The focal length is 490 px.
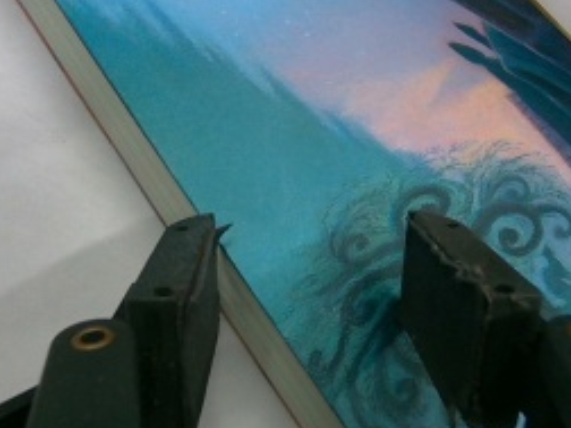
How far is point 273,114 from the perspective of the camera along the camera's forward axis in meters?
0.136

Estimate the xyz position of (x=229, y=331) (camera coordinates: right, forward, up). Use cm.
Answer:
(-1.1, 9.9, -2.4)

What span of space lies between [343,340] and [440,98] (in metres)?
0.107

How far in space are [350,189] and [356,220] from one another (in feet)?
0.034

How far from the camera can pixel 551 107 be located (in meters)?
0.193

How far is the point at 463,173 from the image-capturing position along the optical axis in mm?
160

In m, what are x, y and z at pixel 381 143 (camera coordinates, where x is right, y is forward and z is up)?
(0.029, 0.150, 0.021)

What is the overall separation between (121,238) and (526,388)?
90mm

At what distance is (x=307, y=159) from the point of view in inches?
5.14

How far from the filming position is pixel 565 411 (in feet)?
0.193

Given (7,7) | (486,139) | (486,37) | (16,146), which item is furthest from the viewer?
(486,37)

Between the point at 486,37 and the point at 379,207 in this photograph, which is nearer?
the point at 379,207

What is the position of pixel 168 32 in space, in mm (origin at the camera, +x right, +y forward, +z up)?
(-33, 136, 50)

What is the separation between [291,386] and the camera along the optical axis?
0.105 metres

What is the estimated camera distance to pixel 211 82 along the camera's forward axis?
0.433 feet

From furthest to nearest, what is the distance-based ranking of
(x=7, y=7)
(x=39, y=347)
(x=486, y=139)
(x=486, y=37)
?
1. (x=486, y=37)
2. (x=486, y=139)
3. (x=7, y=7)
4. (x=39, y=347)

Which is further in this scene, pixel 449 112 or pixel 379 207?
pixel 449 112

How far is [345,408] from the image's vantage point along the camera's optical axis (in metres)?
0.094

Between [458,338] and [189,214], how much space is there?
0.058 metres

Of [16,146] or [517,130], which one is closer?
[16,146]

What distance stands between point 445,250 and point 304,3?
4.64 inches

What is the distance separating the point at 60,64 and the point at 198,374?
103mm

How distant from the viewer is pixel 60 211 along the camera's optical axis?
0.379ft
